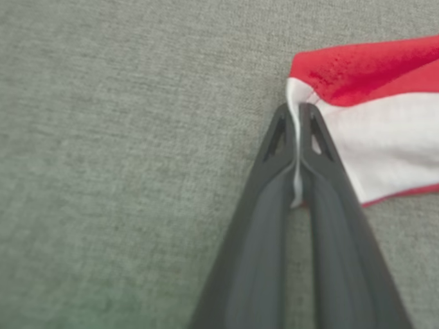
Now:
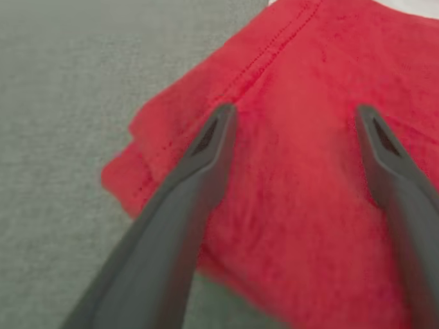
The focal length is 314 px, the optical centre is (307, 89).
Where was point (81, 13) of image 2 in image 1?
out of view
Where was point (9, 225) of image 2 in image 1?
out of view
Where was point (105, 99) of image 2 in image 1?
out of view
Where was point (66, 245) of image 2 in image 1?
out of view
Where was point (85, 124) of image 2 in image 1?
out of view
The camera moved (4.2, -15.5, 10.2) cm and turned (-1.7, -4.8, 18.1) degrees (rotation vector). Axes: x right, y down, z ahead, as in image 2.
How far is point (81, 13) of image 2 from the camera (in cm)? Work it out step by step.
Same point in image 1: out of view, so can't triangulate
Depth by eye ≈ 17.5 cm
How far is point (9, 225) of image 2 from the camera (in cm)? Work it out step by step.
Same point in image 1: out of view, so can't triangulate
Depth by eye ≈ 9.6 cm
